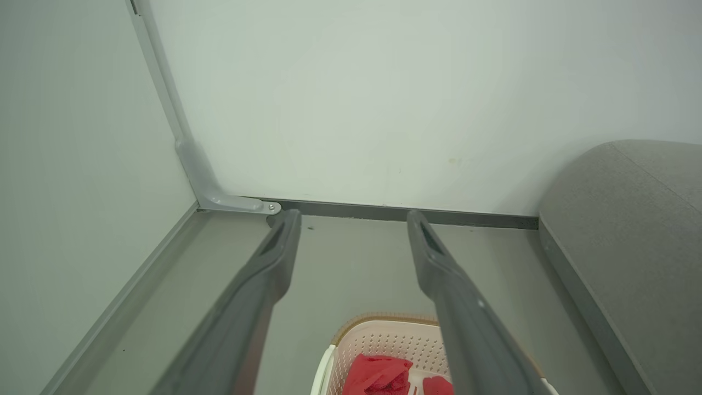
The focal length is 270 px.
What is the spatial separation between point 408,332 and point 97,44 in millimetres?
669

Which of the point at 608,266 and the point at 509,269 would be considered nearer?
the point at 608,266

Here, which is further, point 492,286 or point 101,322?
point 492,286

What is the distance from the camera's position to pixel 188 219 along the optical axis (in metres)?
0.658

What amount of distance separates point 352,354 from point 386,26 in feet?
1.873

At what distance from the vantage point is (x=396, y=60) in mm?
510

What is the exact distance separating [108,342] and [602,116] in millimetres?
1080

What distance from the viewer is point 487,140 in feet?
1.988

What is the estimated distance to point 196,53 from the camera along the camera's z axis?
516 mm

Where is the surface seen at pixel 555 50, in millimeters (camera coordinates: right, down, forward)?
(379, -295, 480)

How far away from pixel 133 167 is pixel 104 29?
0.226 m

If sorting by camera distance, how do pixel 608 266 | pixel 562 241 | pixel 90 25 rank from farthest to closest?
pixel 562 241 → pixel 608 266 → pixel 90 25

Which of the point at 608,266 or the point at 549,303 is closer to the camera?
the point at 608,266

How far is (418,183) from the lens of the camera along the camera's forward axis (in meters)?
0.692

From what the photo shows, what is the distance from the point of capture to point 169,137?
0.567m

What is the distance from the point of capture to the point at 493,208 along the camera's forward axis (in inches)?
29.08

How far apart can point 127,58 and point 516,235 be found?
3.198 ft

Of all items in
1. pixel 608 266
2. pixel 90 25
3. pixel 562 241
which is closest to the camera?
pixel 90 25

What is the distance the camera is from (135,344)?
1.577 ft

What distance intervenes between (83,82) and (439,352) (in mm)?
707

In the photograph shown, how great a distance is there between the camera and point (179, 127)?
0.594 meters

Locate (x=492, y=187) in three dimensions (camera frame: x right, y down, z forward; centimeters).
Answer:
(36.4, -5.5, 69.1)

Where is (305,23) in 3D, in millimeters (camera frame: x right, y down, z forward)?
(-85, -337, 478)
